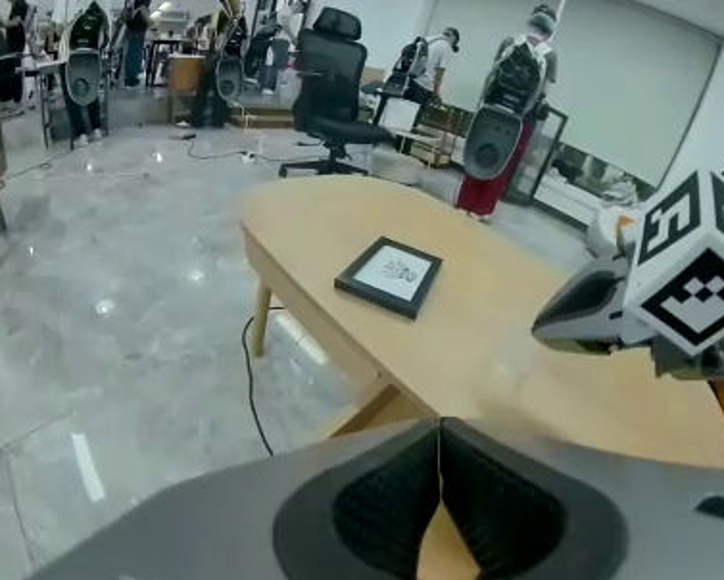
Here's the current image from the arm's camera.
How far apart, point to point, are pixel <204, 227> and pixel <461, 275>? I need it in cm.
123

Which lies at the greater depth: pixel <436, 18> or pixel <450, 402>?
pixel <436, 18>

how far is pixel <198, 129> from pixel <523, 14> in real life
I need it in cm.
371

Which one is closer up, pixel <204, 227> or pixel <461, 275>?
pixel <461, 275>

Compared with pixel <523, 14>, is pixel <308, 62> farther from the camera? (yes/no)
No.

